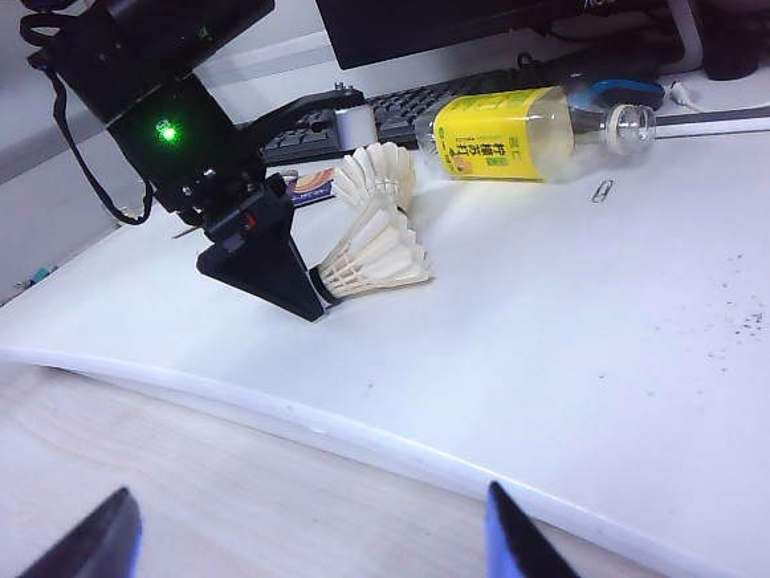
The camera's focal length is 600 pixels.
- Which way do we move the yellow label to line it up with the gripper, right or left in the photo?
- Left
- keeping the gripper still, which horizontal direction in the frame should the bottle go to line up with it?
- Left
- Quick check: if the gripper pushes 0.15 metres straight ahead, do the fingertips go beyond the yellow label?
- No
